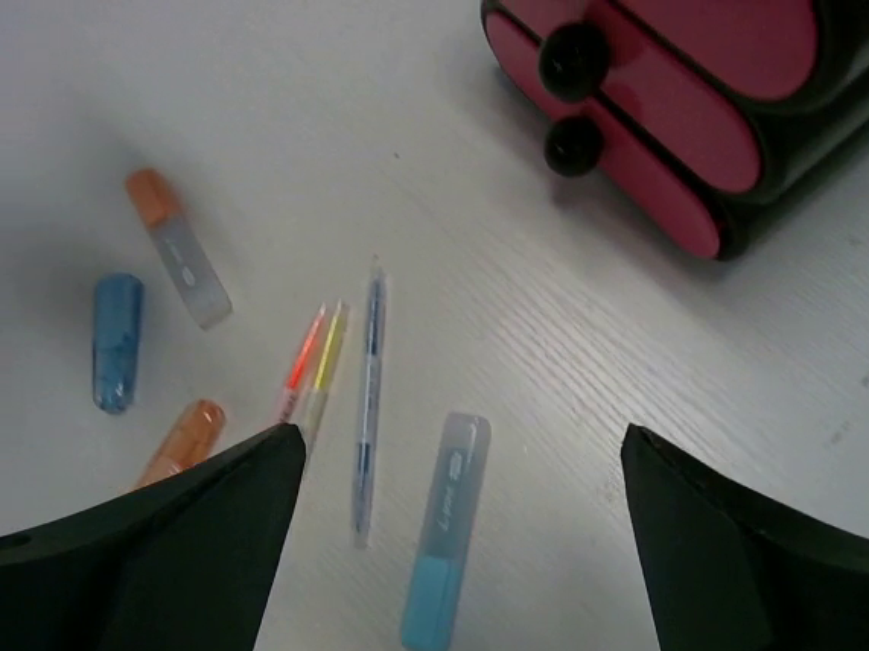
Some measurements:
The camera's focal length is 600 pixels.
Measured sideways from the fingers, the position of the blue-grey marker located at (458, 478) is 0.009 meters left.
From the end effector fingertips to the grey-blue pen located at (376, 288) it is 0.212 meters.
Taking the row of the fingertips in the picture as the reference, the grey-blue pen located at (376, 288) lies above it.
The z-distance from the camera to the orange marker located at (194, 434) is 0.333 meters.
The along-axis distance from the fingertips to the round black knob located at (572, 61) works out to 0.172 meters.
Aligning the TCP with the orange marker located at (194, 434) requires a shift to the left.
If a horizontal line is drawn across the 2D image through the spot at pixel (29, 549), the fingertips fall above it.
